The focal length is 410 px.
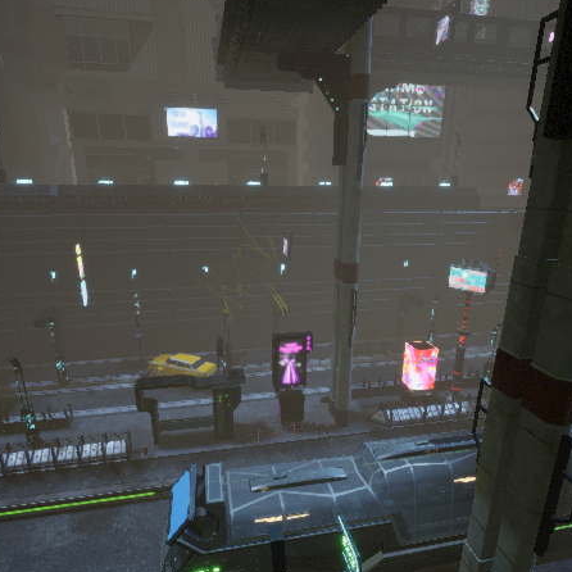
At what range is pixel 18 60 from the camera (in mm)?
44459

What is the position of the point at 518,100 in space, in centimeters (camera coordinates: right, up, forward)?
(2636, 2070, 4800)

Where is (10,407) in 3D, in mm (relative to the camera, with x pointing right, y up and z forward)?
(-18348, -8185, 27033)

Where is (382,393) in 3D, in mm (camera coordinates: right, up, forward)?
(6887, -7695, 28502)

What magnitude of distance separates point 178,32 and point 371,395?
132 ft

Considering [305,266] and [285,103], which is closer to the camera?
[305,266]

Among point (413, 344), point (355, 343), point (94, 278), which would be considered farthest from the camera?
point (355, 343)

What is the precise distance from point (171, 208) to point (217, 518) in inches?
1020

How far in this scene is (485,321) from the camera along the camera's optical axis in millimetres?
41599

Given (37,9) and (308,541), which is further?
(37,9)

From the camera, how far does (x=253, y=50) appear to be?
66.4ft

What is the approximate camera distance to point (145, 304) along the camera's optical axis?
3432 centimetres

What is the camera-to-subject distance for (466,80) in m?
38.3

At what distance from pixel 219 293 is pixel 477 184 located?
3401cm

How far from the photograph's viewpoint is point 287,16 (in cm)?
1613

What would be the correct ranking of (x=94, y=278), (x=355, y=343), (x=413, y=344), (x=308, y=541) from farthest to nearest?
(x=355, y=343), (x=94, y=278), (x=413, y=344), (x=308, y=541)

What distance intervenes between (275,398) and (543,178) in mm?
22474

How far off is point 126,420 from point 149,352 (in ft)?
34.5

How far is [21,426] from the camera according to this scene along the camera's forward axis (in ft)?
78.9

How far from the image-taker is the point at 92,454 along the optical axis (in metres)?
21.5

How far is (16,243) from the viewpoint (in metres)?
31.5

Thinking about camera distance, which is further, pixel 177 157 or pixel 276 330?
pixel 177 157

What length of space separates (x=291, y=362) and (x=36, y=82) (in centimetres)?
4303
